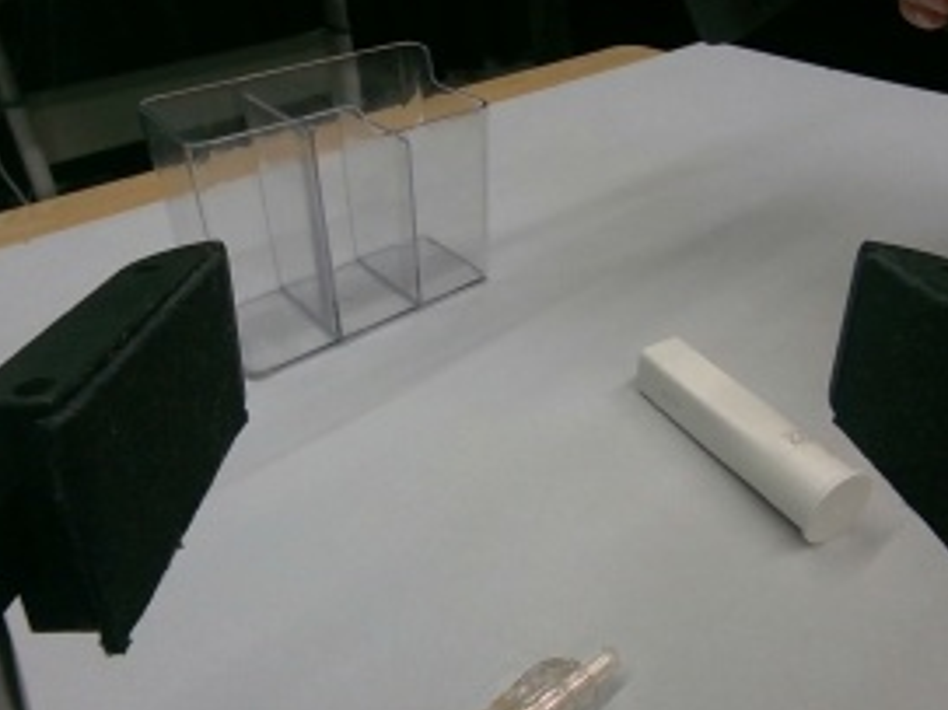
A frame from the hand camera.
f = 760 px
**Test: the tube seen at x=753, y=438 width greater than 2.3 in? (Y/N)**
N

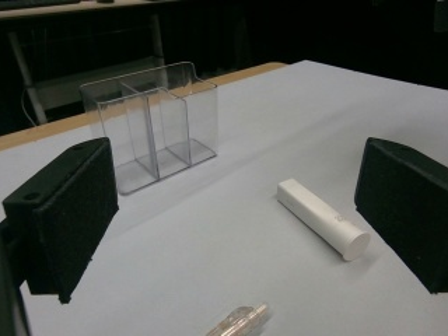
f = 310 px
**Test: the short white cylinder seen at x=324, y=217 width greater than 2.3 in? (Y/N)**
N

